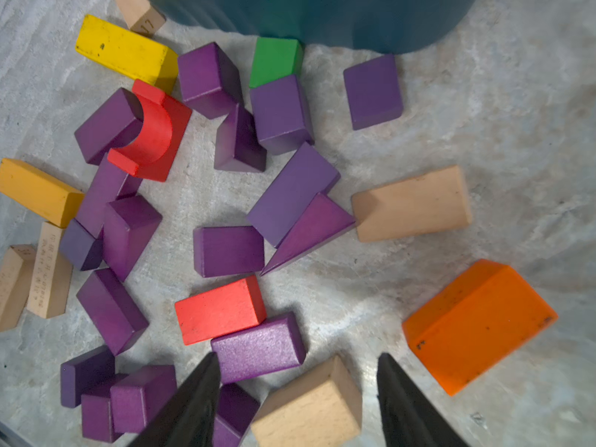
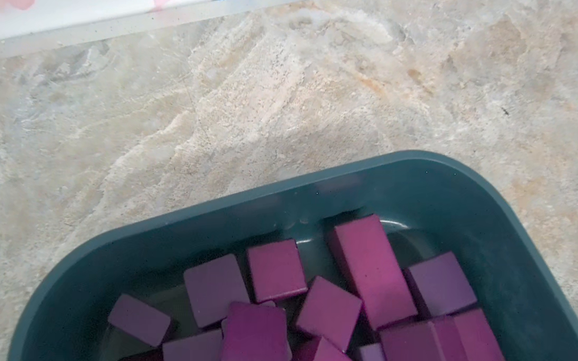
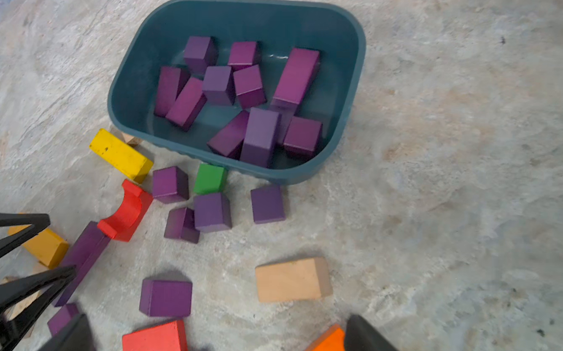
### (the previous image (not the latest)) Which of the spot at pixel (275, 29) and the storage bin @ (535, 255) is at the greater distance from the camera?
the spot at pixel (275, 29)

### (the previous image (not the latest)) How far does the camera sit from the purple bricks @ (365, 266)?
207 mm

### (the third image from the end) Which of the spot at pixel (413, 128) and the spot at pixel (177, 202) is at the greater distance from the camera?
the spot at pixel (177, 202)

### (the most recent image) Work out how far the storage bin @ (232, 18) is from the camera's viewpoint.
304 mm

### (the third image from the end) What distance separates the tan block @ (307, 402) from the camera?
145 mm

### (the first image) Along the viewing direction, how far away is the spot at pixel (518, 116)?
141 mm

